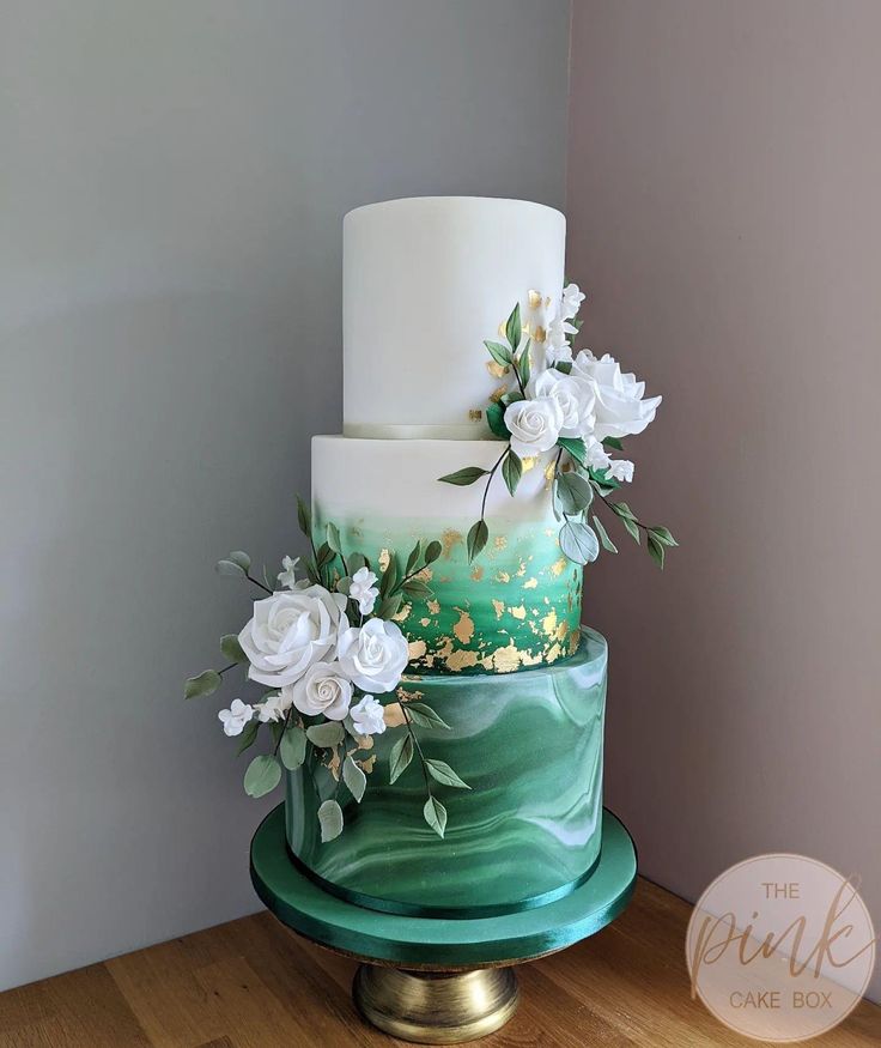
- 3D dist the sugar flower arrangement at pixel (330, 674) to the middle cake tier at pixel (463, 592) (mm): 117
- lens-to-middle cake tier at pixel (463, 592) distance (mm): 1067
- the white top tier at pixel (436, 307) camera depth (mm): 1066
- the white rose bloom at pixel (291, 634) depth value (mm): 1025
